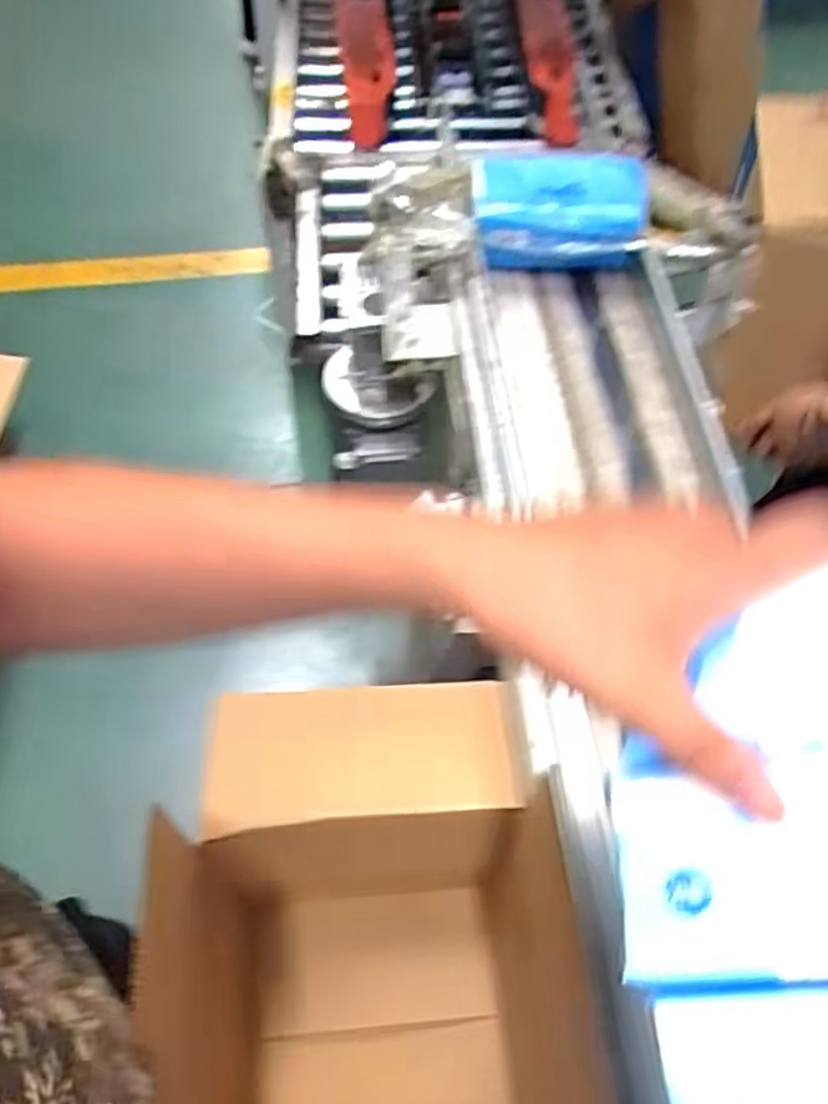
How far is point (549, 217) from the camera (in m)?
0.747
